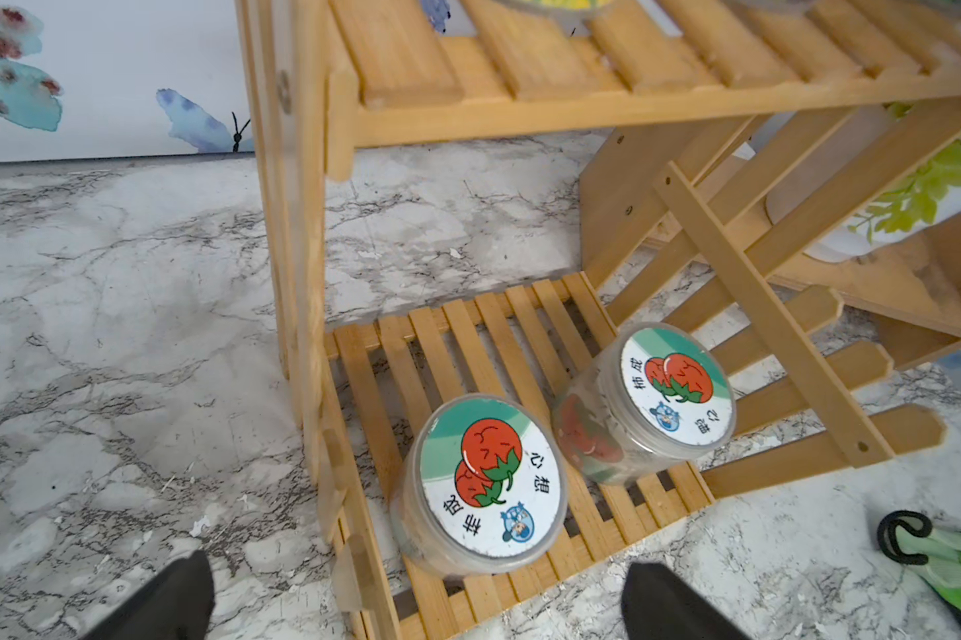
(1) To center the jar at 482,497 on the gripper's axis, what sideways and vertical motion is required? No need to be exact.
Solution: right by 3 centimetres; down by 8 centimetres
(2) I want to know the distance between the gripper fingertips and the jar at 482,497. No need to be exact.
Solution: 13 centimetres
